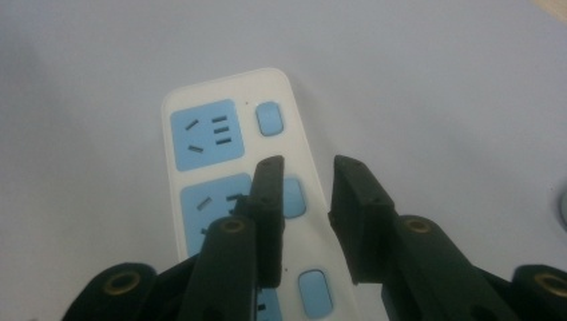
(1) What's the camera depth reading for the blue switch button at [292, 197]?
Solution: 5.3 inches
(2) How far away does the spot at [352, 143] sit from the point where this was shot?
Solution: 7.0 inches
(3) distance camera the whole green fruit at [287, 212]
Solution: No whole green fruit visible
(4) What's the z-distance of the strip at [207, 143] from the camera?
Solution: 5.7 inches
